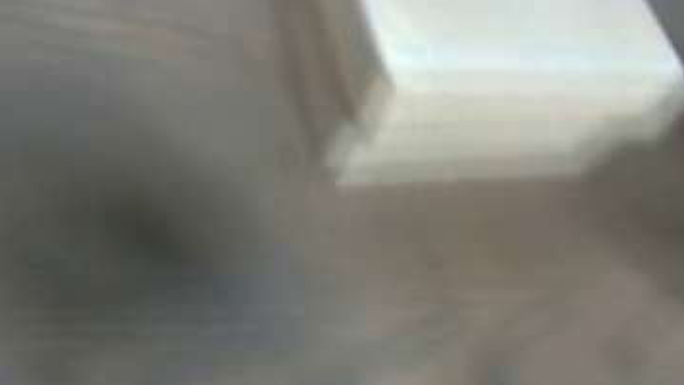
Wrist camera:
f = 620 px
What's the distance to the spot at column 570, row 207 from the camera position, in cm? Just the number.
43.1
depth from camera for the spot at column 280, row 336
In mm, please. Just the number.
327
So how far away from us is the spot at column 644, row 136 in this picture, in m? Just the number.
0.488
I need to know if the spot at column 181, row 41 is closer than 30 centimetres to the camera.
no
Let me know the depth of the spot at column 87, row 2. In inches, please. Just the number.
15.3
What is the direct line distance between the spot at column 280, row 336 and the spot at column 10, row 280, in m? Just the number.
0.136
